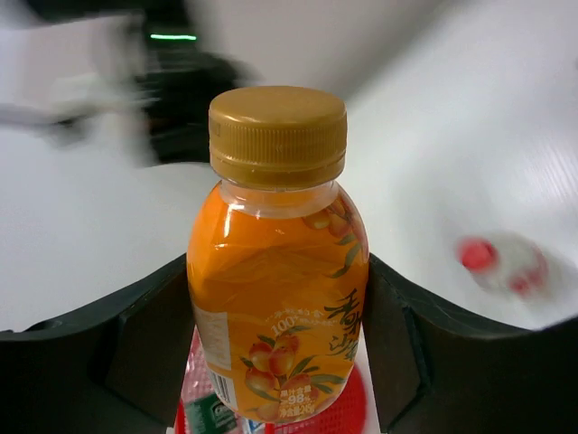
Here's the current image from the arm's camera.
Please report the distance between the lens and the point at (x=187, y=300). [m] Roughly is fine. Reply in plain English. Roughly 0.13 m.
So how far is the point at (x=452, y=50) from the point at (x=508, y=260)? [m] Roughly is fine. Reply in plain English. About 0.38 m, straight-line.
distance camera the point at (x=179, y=190)
[m] Roughly is fine. Reply in plain English. Somewhere near 0.87 m.
Tell me how far into the scene the point at (x=132, y=165) sits, measured from the camera. [m] Roughly is fine. Reply in plain English. The camera is 0.82 m from the point at (x=132, y=165).
Report the depth value at the point at (x=452, y=50). [m] Roughly is fine. Reply in plain English. 0.55 m from the camera.
How far off is the point at (x=508, y=260) from whoever took this picture? [m] Roughly is fine. Reply in plain English. The camera is 0.33 m from the point at (x=508, y=260).
Find the distance between the point at (x=293, y=182) and the camera. [m] Roughly is fine. Reply in plain English. Close to 0.09 m.
